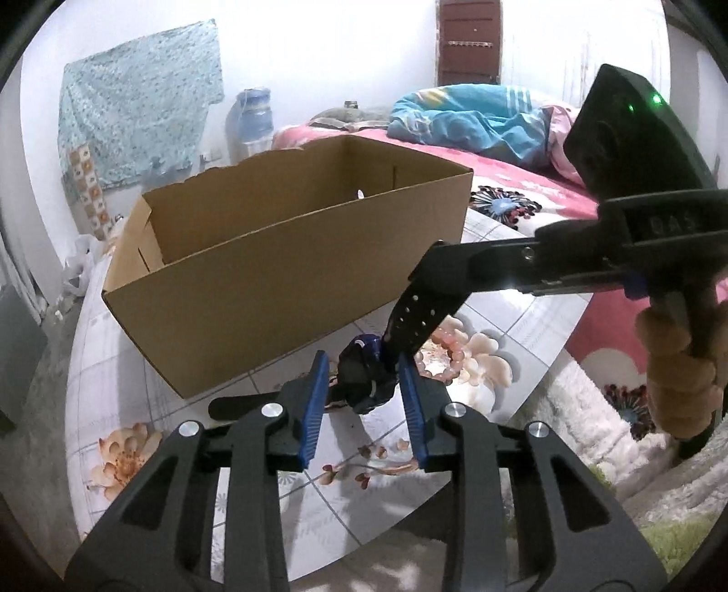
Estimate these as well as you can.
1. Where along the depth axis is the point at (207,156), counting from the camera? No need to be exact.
Looks like 65 in.
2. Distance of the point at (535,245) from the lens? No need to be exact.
About 3 in from the camera.
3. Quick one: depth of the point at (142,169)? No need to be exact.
The camera is 53 in from the point at (142,169).
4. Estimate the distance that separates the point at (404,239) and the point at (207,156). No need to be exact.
Approximately 83 in.
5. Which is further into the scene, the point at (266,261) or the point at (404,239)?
The point at (404,239) is further away.
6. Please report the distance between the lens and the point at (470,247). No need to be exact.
Its depth is about 4 in.
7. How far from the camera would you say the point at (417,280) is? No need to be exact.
The depth is 4 in.
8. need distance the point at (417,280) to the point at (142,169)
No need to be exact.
The distance is about 86 in.
